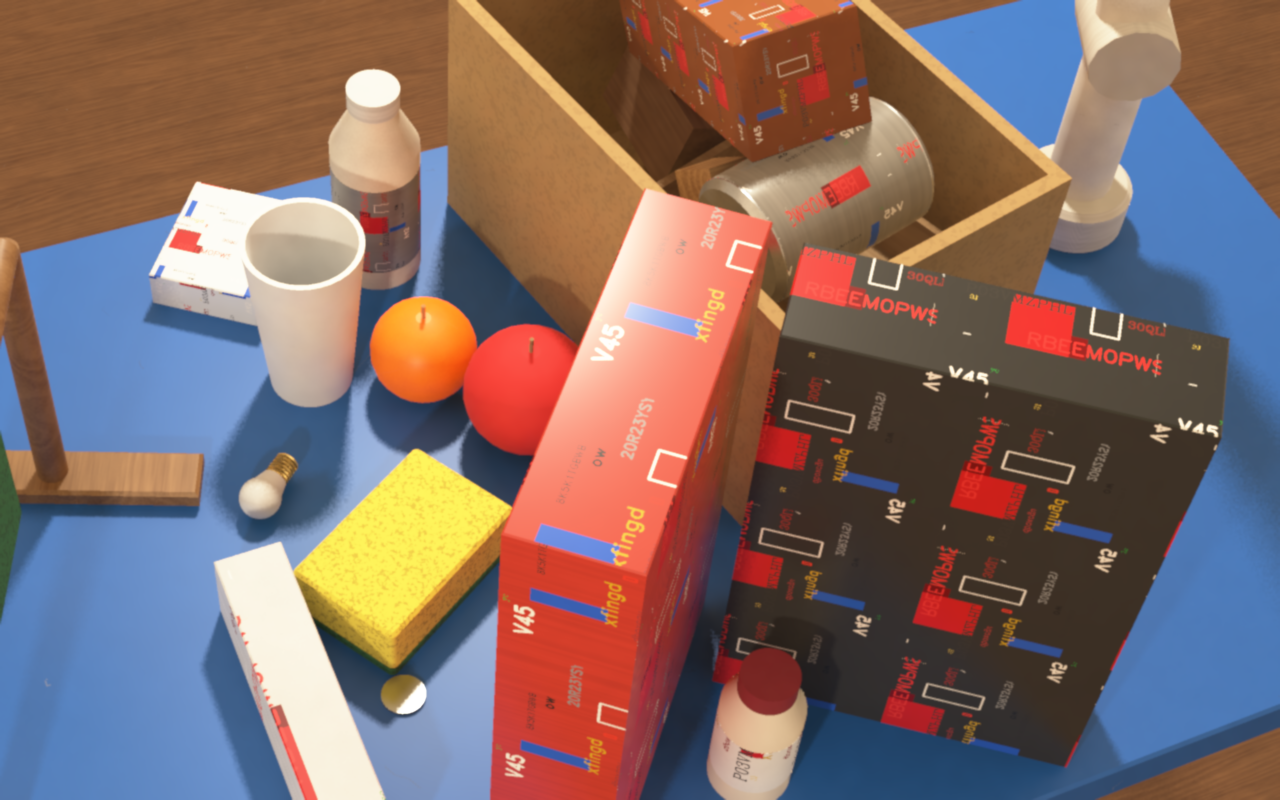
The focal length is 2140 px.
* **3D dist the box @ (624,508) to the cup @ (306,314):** 378 mm
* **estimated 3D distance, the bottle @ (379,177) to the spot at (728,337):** 387 mm
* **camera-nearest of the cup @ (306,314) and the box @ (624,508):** the box
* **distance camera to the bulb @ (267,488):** 1163 mm
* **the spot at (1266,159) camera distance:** 2505 mm
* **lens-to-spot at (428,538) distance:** 1129 mm
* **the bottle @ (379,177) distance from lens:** 1212 mm
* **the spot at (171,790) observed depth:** 1071 mm
